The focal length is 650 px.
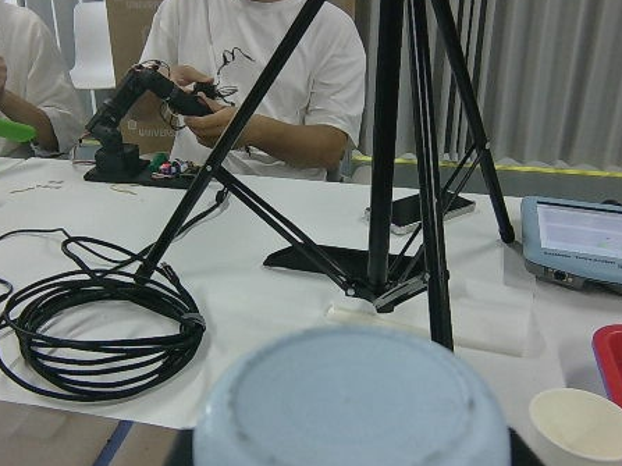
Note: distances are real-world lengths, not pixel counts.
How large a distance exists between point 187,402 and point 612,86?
303.1 cm

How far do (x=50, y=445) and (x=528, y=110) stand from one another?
311.2cm

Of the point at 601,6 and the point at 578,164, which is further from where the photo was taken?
the point at 578,164

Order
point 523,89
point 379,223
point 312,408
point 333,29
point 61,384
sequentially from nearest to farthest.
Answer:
point 312,408 → point 61,384 → point 379,223 → point 333,29 → point 523,89

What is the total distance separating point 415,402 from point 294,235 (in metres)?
0.646

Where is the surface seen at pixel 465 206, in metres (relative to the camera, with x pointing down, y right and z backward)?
(-0.040, 0.234, -0.985)

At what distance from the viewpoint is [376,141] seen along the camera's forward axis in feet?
2.053

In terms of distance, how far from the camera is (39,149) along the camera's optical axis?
146.4 centimetres

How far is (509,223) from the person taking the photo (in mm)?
872

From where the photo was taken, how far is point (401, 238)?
893 mm

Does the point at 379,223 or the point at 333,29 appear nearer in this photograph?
the point at 379,223

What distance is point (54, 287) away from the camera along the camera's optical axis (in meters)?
0.709

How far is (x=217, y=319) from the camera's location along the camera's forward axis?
28.33 inches

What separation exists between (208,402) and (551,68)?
328.5 centimetres

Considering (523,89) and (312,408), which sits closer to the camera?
(312,408)

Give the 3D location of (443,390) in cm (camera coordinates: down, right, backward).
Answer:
(3.0, 2.5, -12.4)

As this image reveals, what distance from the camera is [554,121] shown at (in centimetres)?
319.2

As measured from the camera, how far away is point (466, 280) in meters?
0.799

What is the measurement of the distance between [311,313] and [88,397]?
0.255 metres

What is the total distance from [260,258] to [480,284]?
28.0 centimetres

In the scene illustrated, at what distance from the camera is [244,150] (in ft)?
4.596

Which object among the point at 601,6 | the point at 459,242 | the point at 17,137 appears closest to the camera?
the point at 459,242

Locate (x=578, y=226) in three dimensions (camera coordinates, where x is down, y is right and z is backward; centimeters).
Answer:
(-0.9, 35.4, -86.5)
